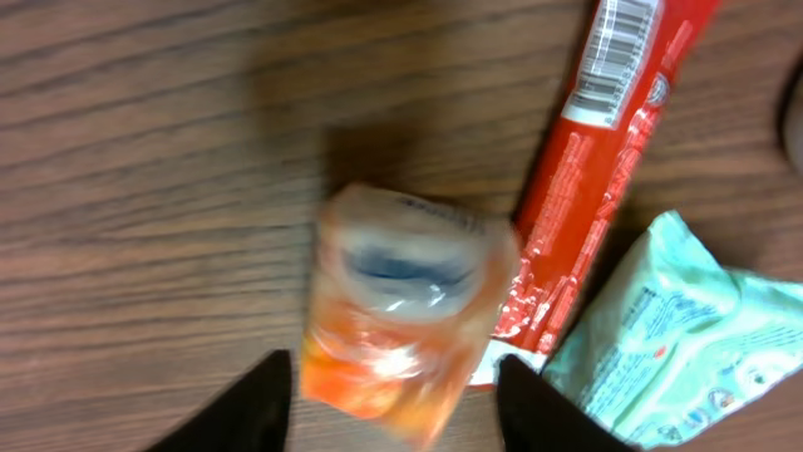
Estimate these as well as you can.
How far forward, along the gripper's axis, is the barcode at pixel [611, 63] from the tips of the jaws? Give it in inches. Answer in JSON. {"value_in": 1.7}
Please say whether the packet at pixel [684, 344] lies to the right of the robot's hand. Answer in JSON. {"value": true}
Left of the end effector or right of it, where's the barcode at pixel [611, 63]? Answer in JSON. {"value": "right"}
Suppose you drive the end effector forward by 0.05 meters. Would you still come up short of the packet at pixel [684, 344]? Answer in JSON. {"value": false}
